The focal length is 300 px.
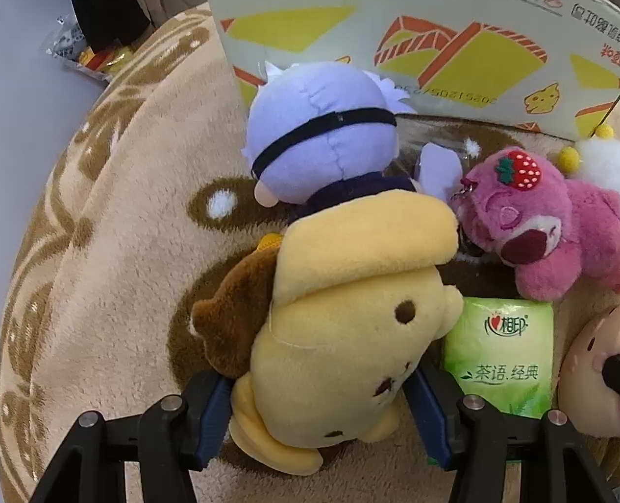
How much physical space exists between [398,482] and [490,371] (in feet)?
0.239

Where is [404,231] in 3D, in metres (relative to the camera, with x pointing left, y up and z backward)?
(-0.025, 0.005, -0.077)

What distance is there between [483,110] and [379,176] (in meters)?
0.095

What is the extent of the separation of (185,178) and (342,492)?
0.631 ft

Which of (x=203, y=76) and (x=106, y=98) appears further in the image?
(x=106, y=98)

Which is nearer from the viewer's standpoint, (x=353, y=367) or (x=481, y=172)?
(x=353, y=367)

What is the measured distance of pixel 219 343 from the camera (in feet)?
0.269

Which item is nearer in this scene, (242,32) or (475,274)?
(242,32)

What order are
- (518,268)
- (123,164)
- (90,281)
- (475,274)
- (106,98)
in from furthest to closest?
(106,98), (123,164), (90,281), (475,274), (518,268)

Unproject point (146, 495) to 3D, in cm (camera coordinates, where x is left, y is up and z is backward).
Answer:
(3.4, -4.9, -4.0)

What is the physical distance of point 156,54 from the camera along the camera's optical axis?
26.1 centimetres

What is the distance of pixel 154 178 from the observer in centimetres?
17.2

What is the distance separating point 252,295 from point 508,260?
103 millimetres

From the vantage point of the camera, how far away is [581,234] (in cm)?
9.3

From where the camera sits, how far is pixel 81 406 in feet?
0.433

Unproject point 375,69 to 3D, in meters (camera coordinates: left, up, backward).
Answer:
(-0.032, 0.093, -0.131)

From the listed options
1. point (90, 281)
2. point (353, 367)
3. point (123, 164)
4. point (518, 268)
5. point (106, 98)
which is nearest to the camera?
point (353, 367)

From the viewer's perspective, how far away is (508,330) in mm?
100

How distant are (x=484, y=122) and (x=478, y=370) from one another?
0.151 meters

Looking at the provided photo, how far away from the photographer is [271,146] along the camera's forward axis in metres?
0.115

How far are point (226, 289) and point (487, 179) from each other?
107 mm

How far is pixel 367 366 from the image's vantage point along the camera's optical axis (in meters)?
0.074

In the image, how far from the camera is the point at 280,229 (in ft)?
0.479
